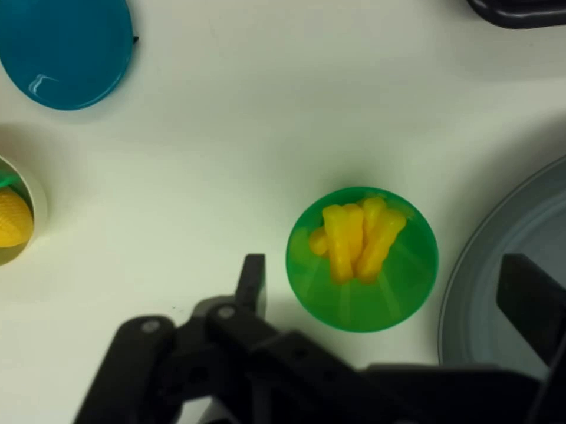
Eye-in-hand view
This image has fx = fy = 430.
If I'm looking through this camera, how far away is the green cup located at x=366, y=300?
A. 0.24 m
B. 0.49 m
A.
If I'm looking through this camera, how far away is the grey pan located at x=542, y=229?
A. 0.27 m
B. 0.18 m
A.
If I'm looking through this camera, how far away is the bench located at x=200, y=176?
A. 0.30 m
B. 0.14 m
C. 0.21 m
A.
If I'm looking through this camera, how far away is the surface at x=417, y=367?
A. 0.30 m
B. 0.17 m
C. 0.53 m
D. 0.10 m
D.
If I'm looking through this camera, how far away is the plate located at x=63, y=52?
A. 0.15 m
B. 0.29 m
B.
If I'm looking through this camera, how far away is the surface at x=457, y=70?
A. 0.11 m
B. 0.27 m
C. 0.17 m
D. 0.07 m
B.
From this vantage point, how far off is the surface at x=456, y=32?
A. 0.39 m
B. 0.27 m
B.
